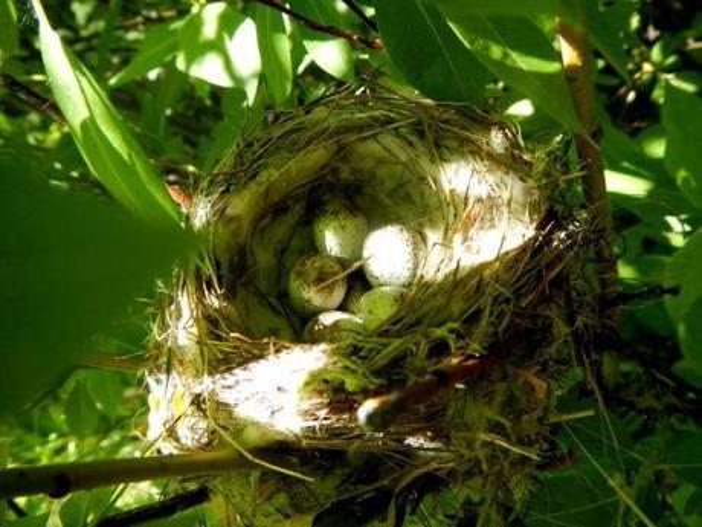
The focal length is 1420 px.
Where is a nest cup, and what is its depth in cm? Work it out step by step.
Position in the image: (411, 358)
Edge pixels: (231, 520), (505, 126)
Size in pixels = sqrt((505 - 231)^2 + (520 - 126)^2) = 480 px
Actual size ≈ 10.1 cm
Depth = focal length * actual size / size in pixels = 1420 * 10.1 / 480 = 29.9 cm
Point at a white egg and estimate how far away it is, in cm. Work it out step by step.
Position in the image: (392, 255)
Edge pixels: (368, 280), (417, 231)
Size in pixels = sqrt((417 - 368)^2 + (280 - 231)^2) = 69 px
Actual size ≈ 1.7 cm
Depth = focal length * actual size / size in pixels = 1420 * 1.7 / 69 = 35.0 cm
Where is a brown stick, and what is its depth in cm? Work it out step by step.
Position in the image: (591, 162)
Edge pixels: (566, 22), (615, 330)
Size in pixels = sqrt((615 - 566)^2 + (330 - 22)^2) = 312 px
Actual size ≈ 6.7 cm
Depth = focal length * actual size / size in pixels = 1420 * 6.7 / 312 = 30.5 cm
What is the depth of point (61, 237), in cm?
17.2
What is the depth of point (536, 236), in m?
0.30
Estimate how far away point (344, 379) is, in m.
0.28
